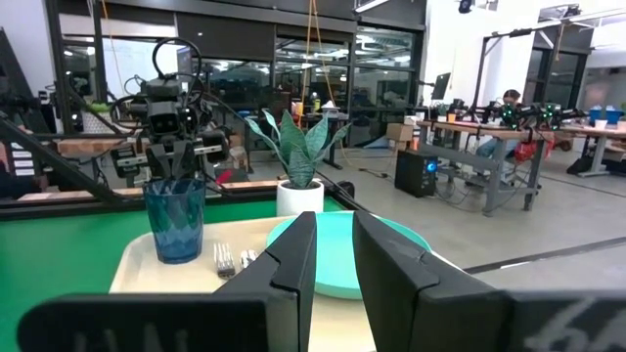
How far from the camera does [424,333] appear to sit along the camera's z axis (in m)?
0.059

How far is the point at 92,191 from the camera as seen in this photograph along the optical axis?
666 millimetres

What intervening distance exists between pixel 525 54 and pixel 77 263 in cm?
485.8

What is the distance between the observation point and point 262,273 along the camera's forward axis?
0.211 feet

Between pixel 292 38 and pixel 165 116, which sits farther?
pixel 292 38

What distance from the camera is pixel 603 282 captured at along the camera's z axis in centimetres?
204.3

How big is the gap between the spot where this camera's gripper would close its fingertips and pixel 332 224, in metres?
0.499

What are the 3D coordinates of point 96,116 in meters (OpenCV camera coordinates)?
(-1.204, -0.324, 1.772)

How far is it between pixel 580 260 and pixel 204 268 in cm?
285.3

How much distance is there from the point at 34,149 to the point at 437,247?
244.3 centimetres

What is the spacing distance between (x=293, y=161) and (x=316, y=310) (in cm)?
30.8

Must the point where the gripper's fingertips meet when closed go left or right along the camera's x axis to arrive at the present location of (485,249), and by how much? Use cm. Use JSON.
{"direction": "right", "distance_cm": 132.6}

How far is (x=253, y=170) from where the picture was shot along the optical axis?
14.006 feet

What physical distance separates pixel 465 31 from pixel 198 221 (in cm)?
523.2

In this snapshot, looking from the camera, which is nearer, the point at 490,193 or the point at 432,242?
the point at 432,242

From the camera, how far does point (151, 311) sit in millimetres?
35

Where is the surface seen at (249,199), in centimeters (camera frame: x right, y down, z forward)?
(-15.1, 6.2, 78.7)

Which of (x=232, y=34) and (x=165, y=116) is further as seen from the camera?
(x=232, y=34)

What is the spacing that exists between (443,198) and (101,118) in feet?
10.791

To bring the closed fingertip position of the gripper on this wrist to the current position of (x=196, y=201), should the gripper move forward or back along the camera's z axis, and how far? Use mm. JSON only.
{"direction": "forward", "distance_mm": 357}

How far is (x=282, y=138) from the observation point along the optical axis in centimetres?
60.3

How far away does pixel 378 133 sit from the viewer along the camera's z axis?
5783 mm

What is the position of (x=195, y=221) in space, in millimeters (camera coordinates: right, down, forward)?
(-173, 70, 474)

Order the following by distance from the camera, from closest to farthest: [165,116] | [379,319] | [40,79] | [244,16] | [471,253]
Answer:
[379,319] → [165,116] → [471,253] → [40,79] → [244,16]

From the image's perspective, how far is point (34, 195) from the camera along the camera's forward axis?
74.2cm

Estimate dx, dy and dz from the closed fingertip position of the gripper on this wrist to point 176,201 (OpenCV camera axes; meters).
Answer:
(-0.200, 0.020, 0.338)

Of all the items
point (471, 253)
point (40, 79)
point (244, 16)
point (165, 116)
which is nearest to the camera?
point (165, 116)
